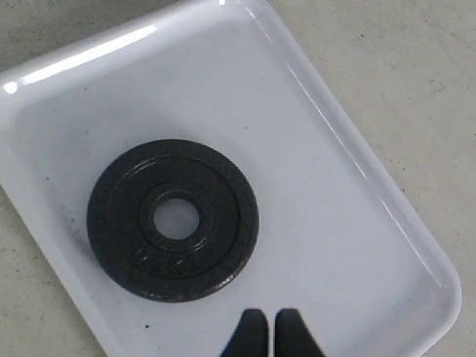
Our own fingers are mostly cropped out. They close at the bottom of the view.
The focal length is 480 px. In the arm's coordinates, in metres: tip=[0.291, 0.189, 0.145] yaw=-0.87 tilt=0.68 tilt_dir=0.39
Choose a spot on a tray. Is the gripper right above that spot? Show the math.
Tray: at (344, 219)
Where the gripper would land: (203, 347)
Gap right in the image: about 0.085 m
Gap up in the image: about 0.079 m
Image right, in the arm's axes = (cos(yaw), sin(yaw)) = (cos(-0.87), sin(-0.87)) = (0.645, -0.764)
Image up, in the arm's axes = (-sin(yaw), cos(yaw)) = (0.764, 0.645)
Move = gap right * image right + gap up * image up = 0.085 * (0.645, -0.764) + 0.079 * (0.764, 0.645) = (0.115, -0.014) m
Goal = tip + move = (0.291, 0.189) + (0.115, -0.014) = (0.406, 0.175) m
Length of the move = sqrt(0.115^2 + (-0.014)^2) = 0.116 m
Lined up (within 0.02 m)? 0.116 >= 0.02, so no
